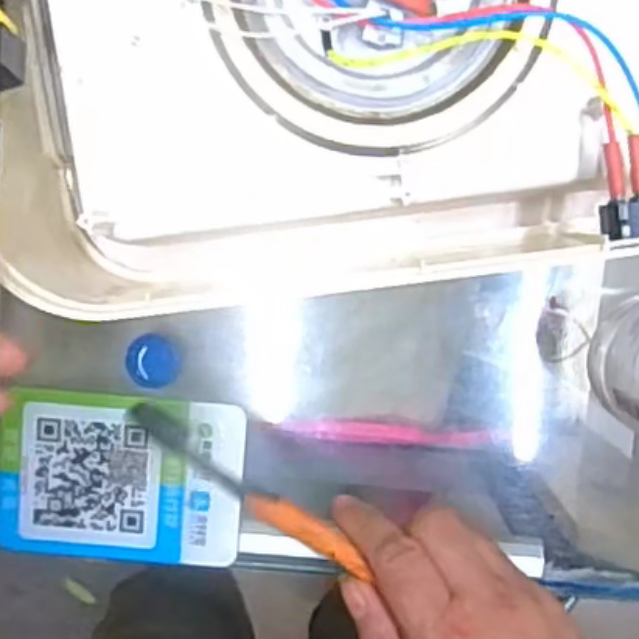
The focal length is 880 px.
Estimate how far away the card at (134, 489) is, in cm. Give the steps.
Edges: (0, 475), (242, 475)
True size ~ 12.9 cm
Apparent size = 242 - 0 = 242 px
Depth = focal length * true size / apparent size = 880 * 12.9 / 242 = 46.9 cm
